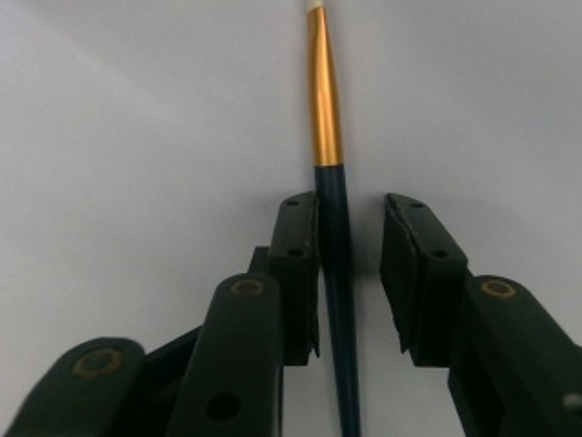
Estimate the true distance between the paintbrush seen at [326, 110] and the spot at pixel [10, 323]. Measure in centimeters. approximately 11.0 cm
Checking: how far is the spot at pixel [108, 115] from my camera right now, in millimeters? approximately 103 mm
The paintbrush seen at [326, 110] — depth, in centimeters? approximately 9.6 cm
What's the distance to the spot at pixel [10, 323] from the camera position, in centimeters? approximately 12.1 cm
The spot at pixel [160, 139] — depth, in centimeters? approximately 10.4 cm
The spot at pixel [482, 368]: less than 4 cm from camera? no
